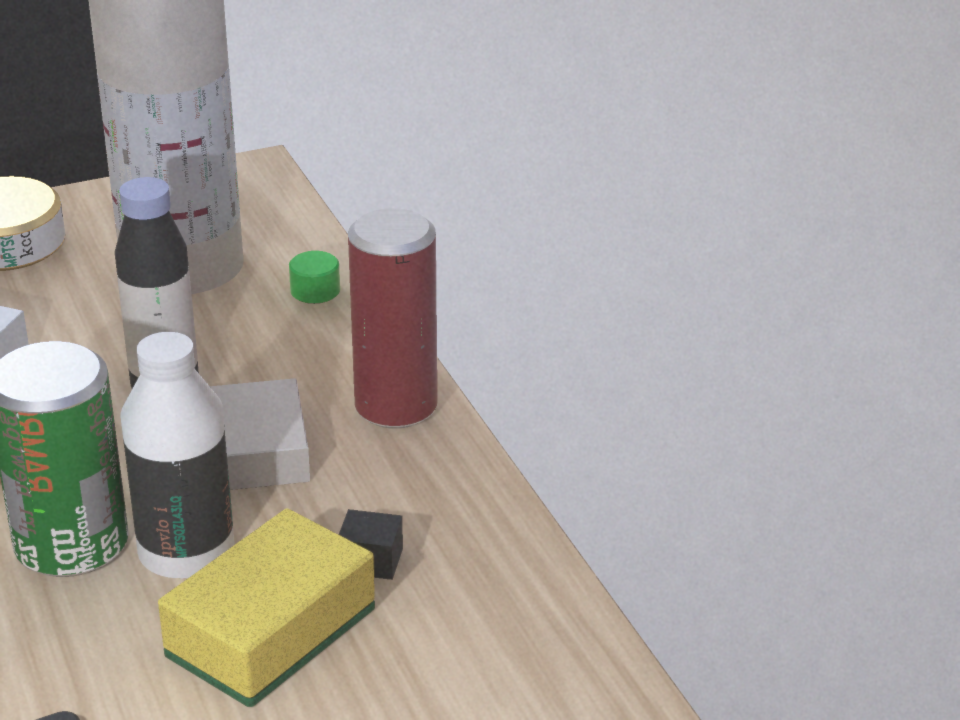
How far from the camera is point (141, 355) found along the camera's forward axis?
1001mm

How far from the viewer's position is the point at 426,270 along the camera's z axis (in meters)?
1.125

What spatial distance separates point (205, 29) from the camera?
48.00 inches

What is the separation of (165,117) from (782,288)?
1.445 m

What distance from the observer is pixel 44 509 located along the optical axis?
1.030 m

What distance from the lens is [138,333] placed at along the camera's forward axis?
118.1cm

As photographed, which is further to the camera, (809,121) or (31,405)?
(809,121)

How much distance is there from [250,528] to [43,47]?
73.3 cm

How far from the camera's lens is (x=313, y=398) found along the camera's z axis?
3.969ft

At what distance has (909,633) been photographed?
6.460 feet

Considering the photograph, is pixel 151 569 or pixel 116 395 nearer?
pixel 151 569

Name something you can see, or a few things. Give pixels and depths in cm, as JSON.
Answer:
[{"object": "box", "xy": [264, 433], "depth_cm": 113.3}, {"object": "can", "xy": [393, 317], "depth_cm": 113.1}]

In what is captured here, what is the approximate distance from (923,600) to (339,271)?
96.4cm

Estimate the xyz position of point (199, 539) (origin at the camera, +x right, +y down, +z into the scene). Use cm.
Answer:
(-15.7, 10.1, 105.0)

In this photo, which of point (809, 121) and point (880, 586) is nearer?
point (880, 586)

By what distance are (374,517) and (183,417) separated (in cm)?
13.1

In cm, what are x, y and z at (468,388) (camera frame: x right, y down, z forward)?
(-1.4, 3.6, 233.9)

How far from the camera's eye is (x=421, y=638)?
1022mm
